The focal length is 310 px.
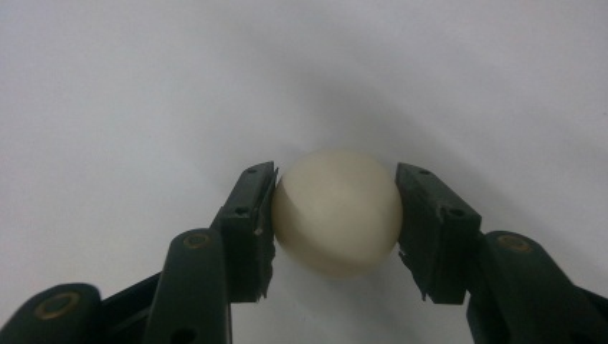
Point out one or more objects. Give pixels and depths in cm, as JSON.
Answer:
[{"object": "cream-white ball", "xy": [337, 211], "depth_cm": 7.4}]

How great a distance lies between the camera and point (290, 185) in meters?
0.084

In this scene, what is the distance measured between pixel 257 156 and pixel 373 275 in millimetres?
73

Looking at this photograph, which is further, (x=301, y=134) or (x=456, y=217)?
(x=301, y=134)

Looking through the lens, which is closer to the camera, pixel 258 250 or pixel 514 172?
pixel 258 250

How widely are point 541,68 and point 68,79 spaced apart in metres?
0.226

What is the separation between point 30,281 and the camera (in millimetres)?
133

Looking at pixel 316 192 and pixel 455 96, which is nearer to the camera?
pixel 316 192

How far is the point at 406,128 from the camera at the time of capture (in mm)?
144

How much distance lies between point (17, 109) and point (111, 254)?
81mm

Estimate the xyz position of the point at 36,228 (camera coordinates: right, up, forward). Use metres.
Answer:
(-0.117, -0.025, 0.136)

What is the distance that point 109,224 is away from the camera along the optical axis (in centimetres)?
13.7

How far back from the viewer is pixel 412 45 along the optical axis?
150 mm

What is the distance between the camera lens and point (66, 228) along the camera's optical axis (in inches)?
5.36

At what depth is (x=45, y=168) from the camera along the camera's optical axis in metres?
0.140

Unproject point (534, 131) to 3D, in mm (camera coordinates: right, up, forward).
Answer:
(108, 19, 145)

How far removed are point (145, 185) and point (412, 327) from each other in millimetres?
132

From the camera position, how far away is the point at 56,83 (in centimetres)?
14.5
